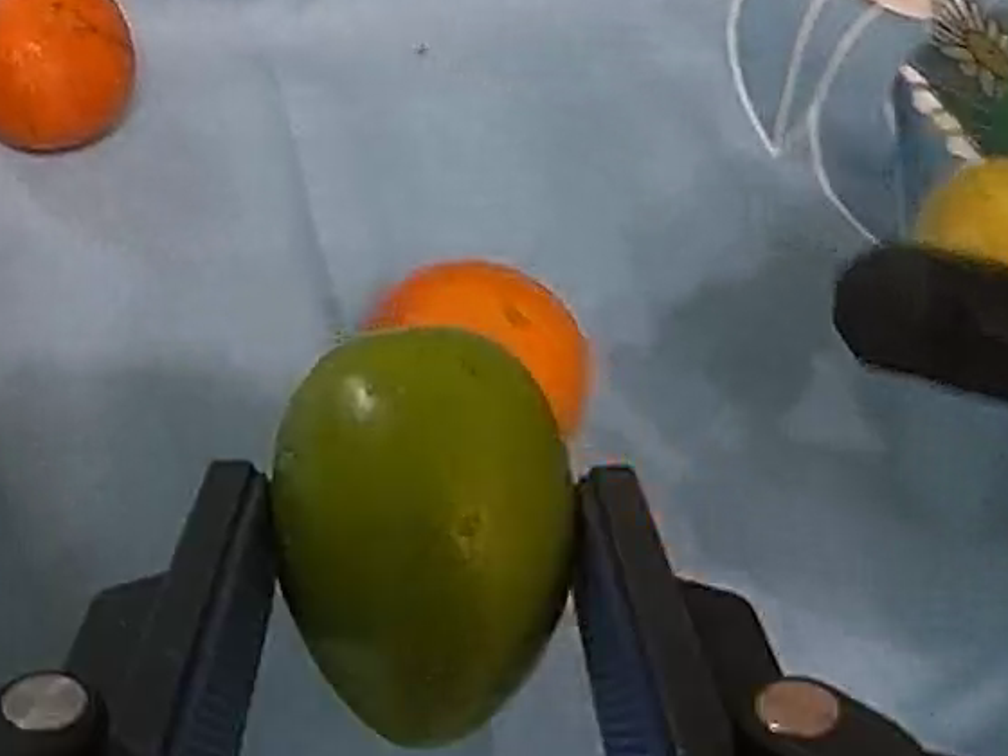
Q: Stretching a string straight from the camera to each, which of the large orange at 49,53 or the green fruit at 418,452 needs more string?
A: the large orange
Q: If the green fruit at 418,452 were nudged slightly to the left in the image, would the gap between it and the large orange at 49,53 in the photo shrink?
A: yes
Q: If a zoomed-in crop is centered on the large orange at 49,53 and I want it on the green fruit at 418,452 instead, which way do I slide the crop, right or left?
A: right
